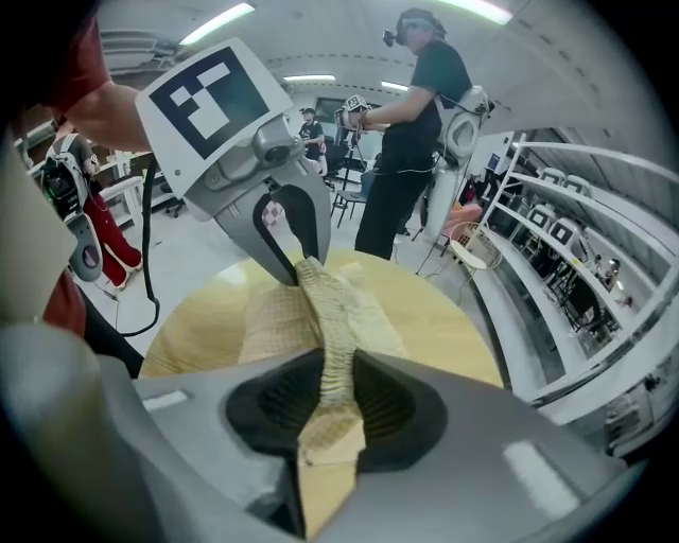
Please compare the spot at (422, 270) and the spot at (291, 278) and say which is nearer to the camera.
the spot at (291, 278)
Camera distance of the spot at (422, 337)? (Unit: m)
0.255 meters
Check: the spot at (242, 326) nearer than 0.096 meters to camera? True or false?
false
